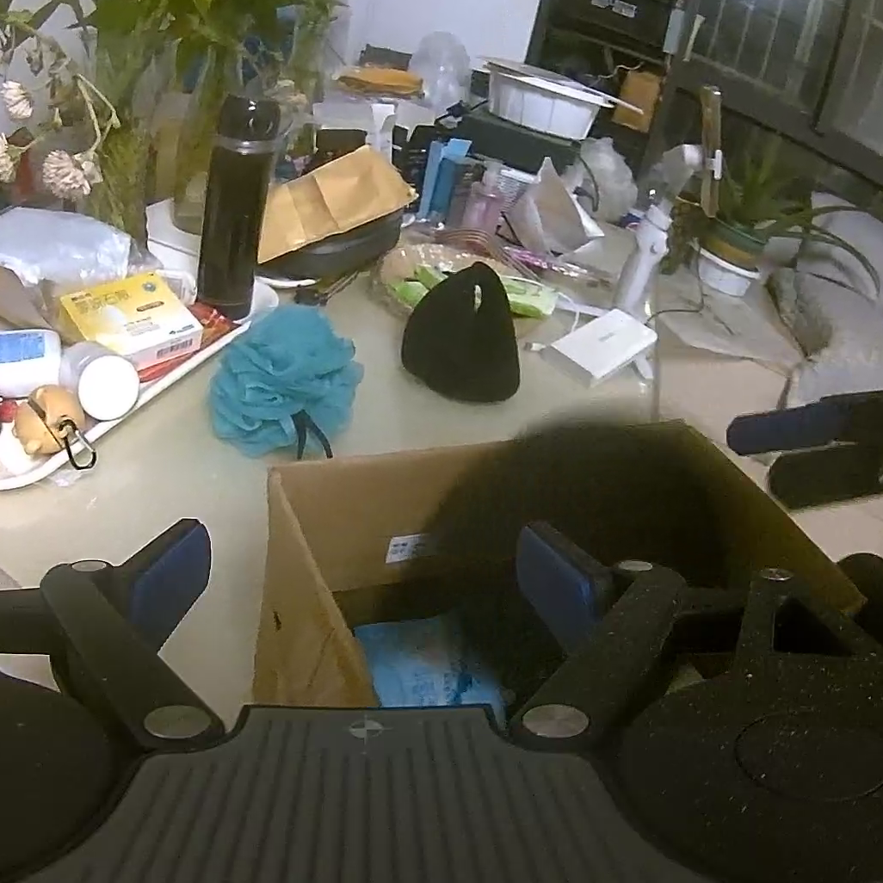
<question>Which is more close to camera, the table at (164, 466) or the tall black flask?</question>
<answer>table</answer>
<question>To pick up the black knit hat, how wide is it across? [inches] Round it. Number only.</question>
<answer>5</answer>
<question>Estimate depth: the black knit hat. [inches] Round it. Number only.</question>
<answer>26</answer>
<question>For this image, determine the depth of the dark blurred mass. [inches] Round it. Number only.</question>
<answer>13</answer>
